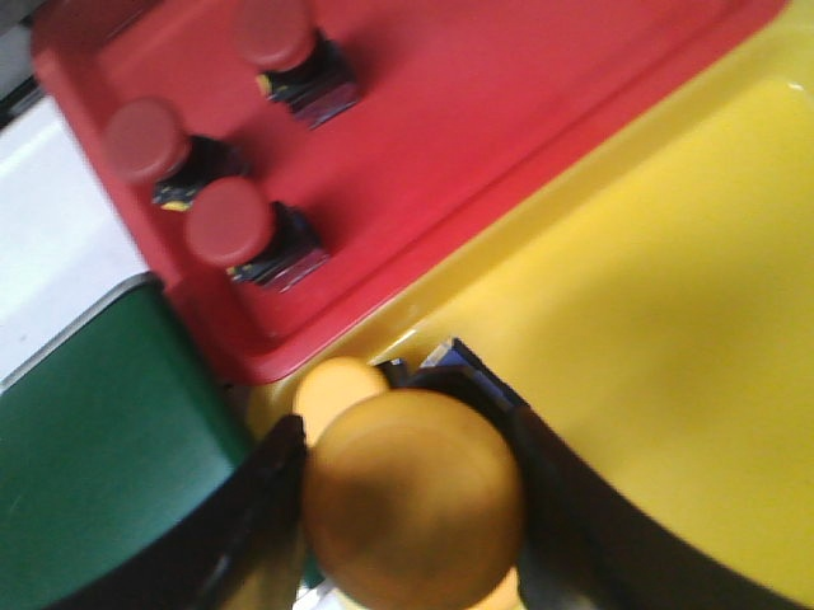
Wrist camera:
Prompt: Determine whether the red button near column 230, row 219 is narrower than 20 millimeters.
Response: no

